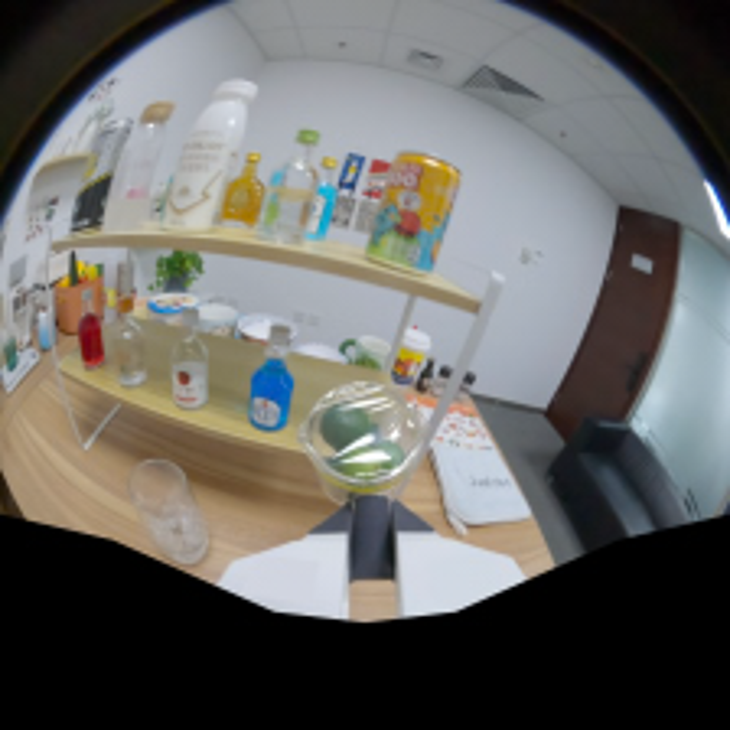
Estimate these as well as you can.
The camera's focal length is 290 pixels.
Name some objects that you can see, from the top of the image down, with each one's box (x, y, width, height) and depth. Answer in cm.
- clear glass bottle: [274, 130, 45, 114], 16.9 cm
- clear glass bottle: [222, 153, 42, 75], 24.3 cm
- yellow beverage can: [365, 153, 95, 121], 17.2 cm
- clear glass bottle: [306, 156, 33, 85], 26.9 cm
- clear glass bottle: [257, 169, 27, 72], 17.2 cm
- clear glass bottle: [114, 297, 33, 91], 21.1 cm
- clear glass bottle: [169, 310, 40, 101], 22.0 cm
- clear glass bottle: [248, 326, 45, 104], 23.4 cm
- clear glass bottle: [430, 365, 23, 33], 74.6 cm
- clear glass bottle: [456, 372, 20, 32], 74.5 cm
- clear drinking glass: [127, 460, 82, 104], 21.8 cm

